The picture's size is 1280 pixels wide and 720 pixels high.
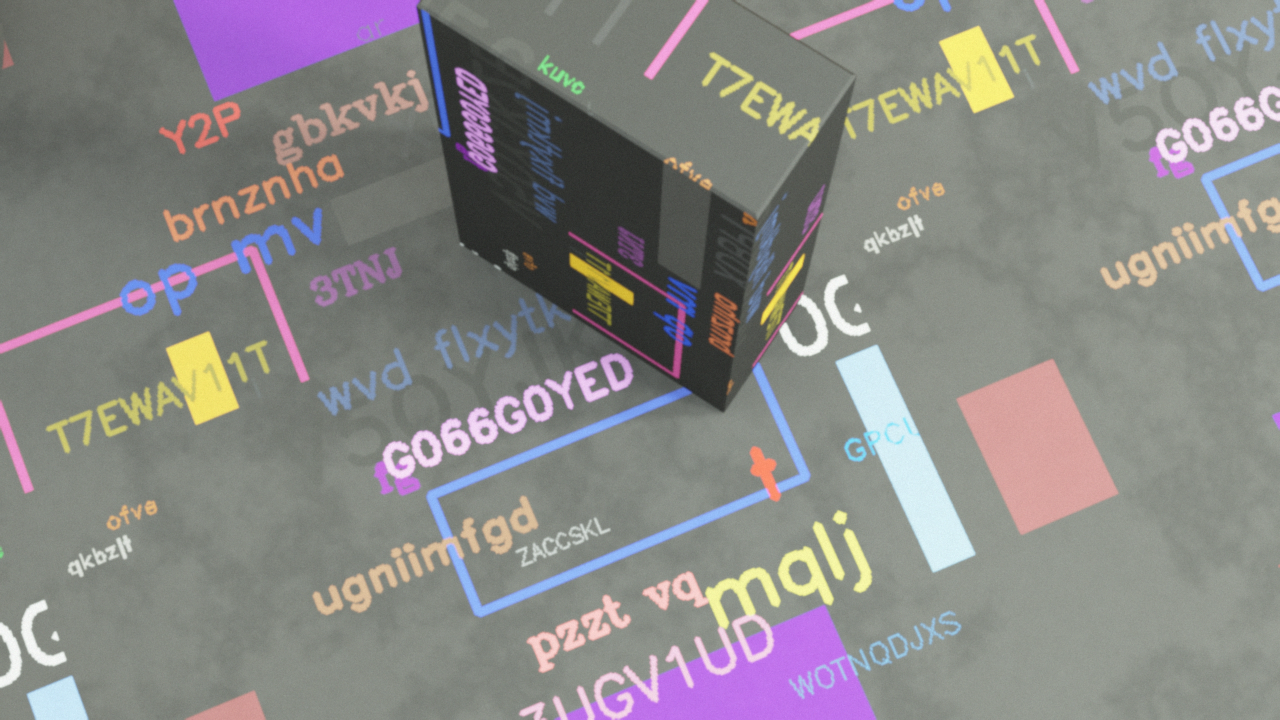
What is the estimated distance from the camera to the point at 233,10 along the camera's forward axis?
0.728 m

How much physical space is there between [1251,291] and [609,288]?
19.1cm

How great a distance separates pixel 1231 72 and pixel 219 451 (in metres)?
0.313

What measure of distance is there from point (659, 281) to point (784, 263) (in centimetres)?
3.2

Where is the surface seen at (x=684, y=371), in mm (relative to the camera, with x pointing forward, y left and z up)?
(682, -12, -3)

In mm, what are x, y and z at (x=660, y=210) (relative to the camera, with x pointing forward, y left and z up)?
(570, -5, 34)

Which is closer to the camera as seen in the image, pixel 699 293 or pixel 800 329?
pixel 699 293

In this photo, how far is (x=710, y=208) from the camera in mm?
548

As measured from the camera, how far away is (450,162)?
64.1 centimetres

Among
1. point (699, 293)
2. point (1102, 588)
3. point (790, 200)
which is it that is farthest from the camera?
point (1102, 588)

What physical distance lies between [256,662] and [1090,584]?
0.231 m

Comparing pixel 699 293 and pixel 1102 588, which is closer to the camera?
pixel 699 293

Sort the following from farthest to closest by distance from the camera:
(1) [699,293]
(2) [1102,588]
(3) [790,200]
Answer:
(2) [1102,588], (1) [699,293], (3) [790,200]

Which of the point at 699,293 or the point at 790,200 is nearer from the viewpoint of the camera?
the point at 790,200

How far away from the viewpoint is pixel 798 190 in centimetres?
56.8

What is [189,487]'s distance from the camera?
0.689 m

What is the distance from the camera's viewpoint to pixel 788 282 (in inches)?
25.73

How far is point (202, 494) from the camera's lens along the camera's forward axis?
2.259ft

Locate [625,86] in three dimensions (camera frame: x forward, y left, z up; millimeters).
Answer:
(543, 3, 60)

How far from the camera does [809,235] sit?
0.635m

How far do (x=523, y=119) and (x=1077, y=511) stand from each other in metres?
0.213

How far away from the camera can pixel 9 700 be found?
67.2cm

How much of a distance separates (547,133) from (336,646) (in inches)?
7.06
